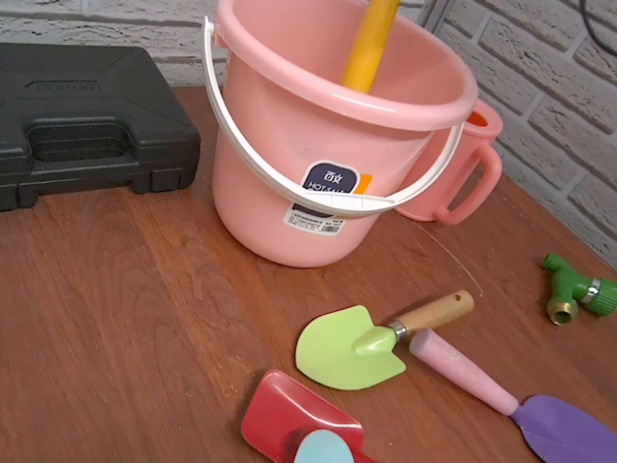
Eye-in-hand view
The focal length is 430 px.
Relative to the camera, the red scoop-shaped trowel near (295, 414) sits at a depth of 30.6 cm.
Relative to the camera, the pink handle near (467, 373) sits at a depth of 38.2 cm.
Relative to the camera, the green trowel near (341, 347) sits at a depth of 37.9 cm.
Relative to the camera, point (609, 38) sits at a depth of 68.5 cm.
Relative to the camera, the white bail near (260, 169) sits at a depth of 33.6 cm.
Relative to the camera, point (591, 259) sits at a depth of 63.8 cm.
